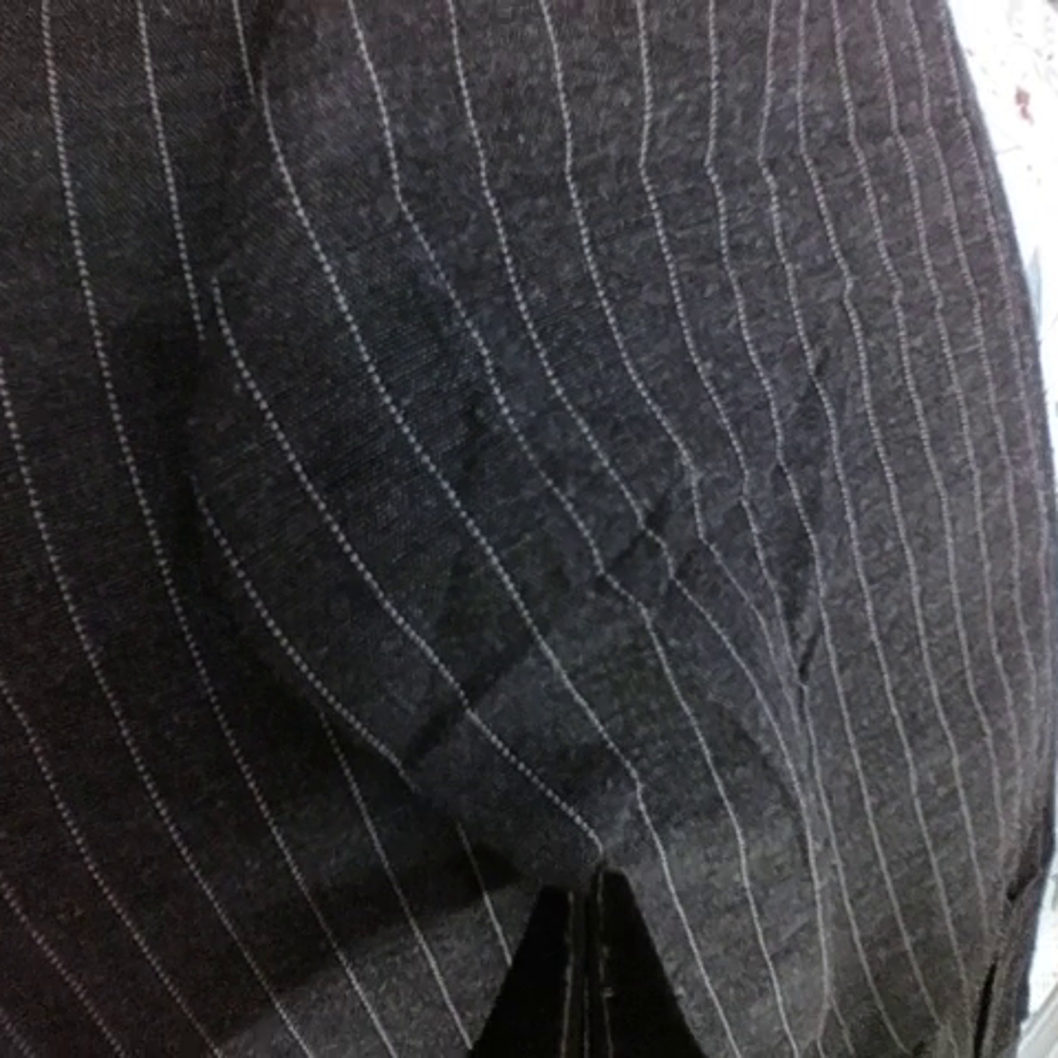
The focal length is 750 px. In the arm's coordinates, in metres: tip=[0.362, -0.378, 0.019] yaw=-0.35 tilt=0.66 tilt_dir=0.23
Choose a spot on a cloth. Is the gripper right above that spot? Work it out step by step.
Cloth: at (468, 474)
Where the gripper would land: (555, 874)
Gap right in the picture ≈ -0.010 m
Gap up in the picture ≈ 0.057 m
Picture right, in the arm's axes = (cos(yaw), sin(yaw)) = (cos(-0.35), sin(-0.35)) = (0.939, -0.343)
Picture up, in the arm's axes = (-sin(yaw), cos(yaw)) = (0.343, 0.939)
Move = gap right × picture right + gap up × picture up = -0.010 × (0.939, -0.343) + 0.057 × (0.343, 0.939) = (0.010, 0.057) m
New position = tip + move = (0.362, -0.378) + (0.010, 0.057) = (0.372, -0.321) m
Length of the move = √(0.010² + 0.057²) = 0.058 m
Lined up (within 0.02 m)? 0.058 ≥ 0.02, so no
